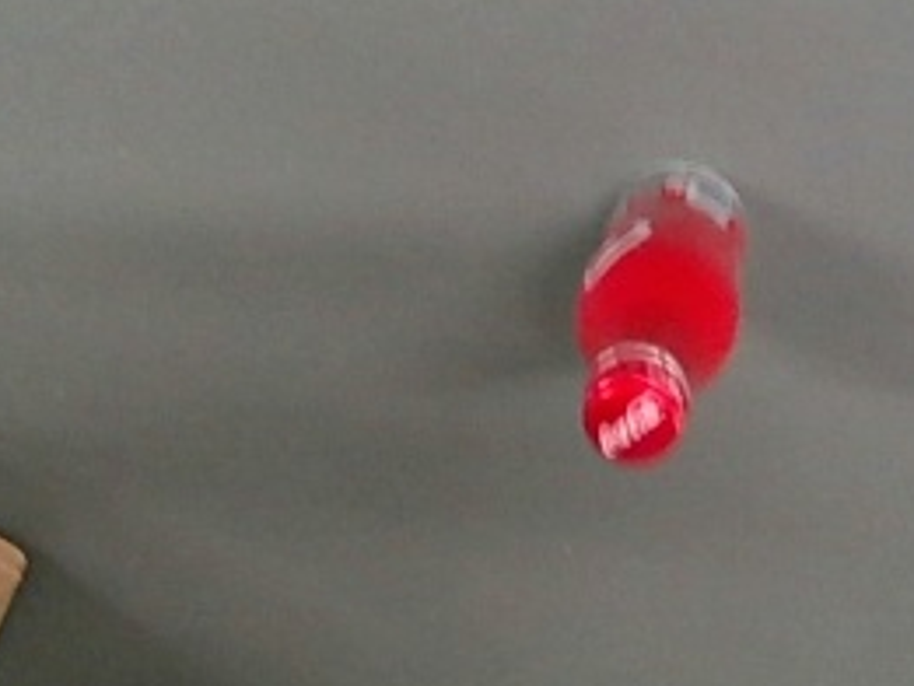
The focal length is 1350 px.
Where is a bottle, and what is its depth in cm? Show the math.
Position in the image: (663, 285)
Edges: (579, 309), (736, 317)
Apparent size = √((736 - 579)² + (317 - 309)²) = 157 px
Real size ≈ 5.0 cm
Depth = focal length · real size / apparent size = 1350 · 5.0 / 157 = 43.0 cm
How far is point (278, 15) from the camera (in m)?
0.511
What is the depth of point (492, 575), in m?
0.584
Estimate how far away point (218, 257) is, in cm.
54.5
